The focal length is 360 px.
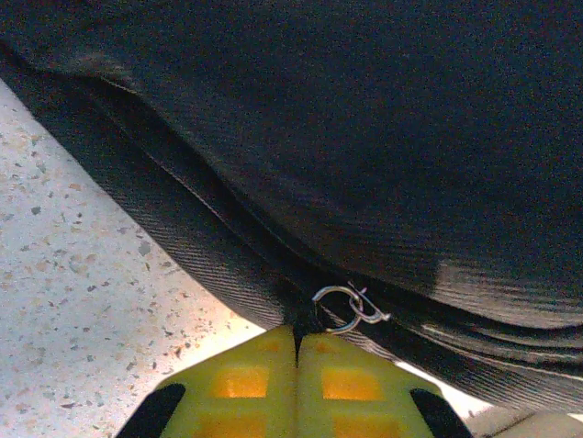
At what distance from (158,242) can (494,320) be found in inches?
4.20

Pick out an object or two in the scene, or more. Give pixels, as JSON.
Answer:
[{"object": "small bent silver wire ring", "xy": [346, 308]}]

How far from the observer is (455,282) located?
86mm

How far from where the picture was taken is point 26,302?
0.400ft

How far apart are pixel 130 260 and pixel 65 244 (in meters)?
0.023

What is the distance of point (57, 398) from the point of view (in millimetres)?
121

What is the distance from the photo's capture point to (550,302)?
0.261ft

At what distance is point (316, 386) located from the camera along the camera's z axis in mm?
65

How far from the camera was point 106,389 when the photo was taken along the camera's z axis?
0.408 ft

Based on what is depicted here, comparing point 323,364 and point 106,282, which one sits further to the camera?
point 106,282

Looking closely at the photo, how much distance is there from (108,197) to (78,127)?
27 millimetres

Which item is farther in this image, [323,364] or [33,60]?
[33,60]

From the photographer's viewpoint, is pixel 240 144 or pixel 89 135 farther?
pixel 89 135

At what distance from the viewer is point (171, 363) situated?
0.129 m

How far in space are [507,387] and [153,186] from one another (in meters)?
0.125

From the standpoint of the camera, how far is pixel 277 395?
62 millimetres

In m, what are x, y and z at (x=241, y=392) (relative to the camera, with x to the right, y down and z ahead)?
(-0.010, 0.036, 0.074)

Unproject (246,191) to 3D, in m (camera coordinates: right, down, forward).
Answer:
(-0.013, -0.008, 0.107)
